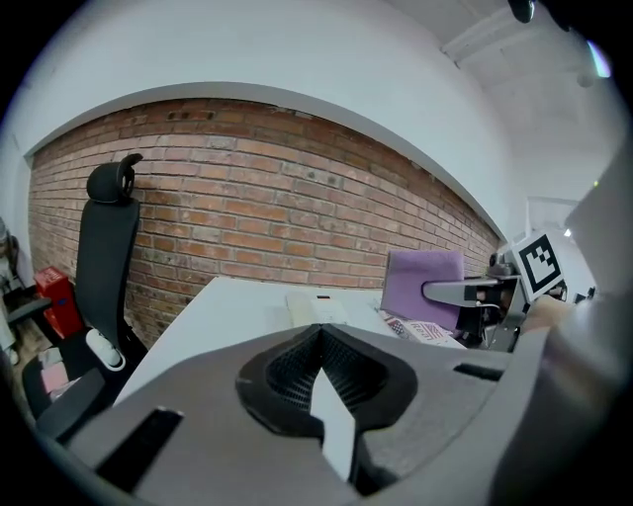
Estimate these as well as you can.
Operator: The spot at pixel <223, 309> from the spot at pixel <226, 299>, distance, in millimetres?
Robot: Around 51 mm
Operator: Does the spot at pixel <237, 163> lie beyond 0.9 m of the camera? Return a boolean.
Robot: False
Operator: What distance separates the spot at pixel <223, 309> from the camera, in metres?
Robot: Around 0.353 m
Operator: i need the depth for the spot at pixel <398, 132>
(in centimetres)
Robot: Around 45.1 cm
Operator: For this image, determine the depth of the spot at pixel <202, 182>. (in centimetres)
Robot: Around 44.0 cm
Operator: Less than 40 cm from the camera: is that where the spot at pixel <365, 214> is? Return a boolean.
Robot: False
